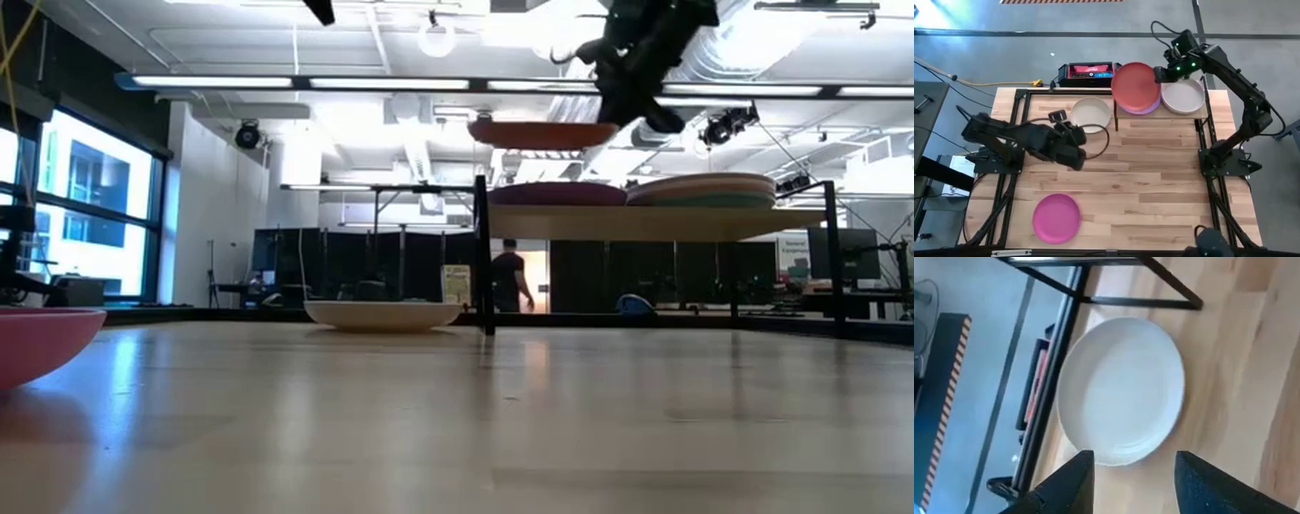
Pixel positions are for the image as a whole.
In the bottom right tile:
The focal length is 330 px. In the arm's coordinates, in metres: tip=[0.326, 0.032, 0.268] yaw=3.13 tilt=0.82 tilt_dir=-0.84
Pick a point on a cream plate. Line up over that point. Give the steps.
Cream plate: pixel (1122, 391)
Spot straight below the gripper: (1281, 475)
Offset right in the image ≈ -0.186 m
Offset up in the image ≈ 0.119 m
Image right, in the arm's axes = (cos(yaw), sin(yaw)) = (cos(3.13), sin(3.13)) = (-1.000, 0.012)
Image up, in the arm's axes = (-sin(yaw), cos(yaw)) = (-0.012, -1.000)
Move = offset right * image right + offset up * image up = -0.186 * (-1.000, 0.012) + 0.119 * (-0.012, -1.000) = (0.185, -0.121) m
Target = tip + move = (0.326, 0.032) + (0.185, -0.121) = (0.511, -0.089) m
Distance to move = sqrt(0.185^2 + (-0.121)^2) = 0.221 m
Lined up before moving (within 0.02 m)? 0.221 >= 0.02, so no
